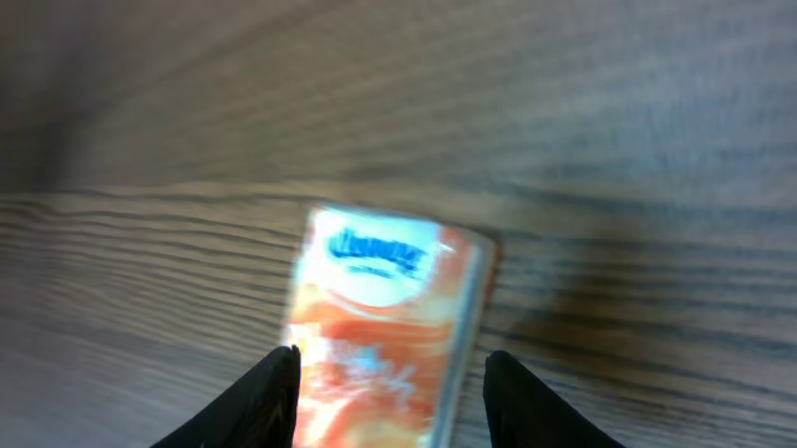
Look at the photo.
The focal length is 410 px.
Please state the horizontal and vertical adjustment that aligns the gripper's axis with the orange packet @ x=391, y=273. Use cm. left by 0.1 cm and up by 0.3 cm
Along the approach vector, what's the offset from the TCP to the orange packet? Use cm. 3.8 cm
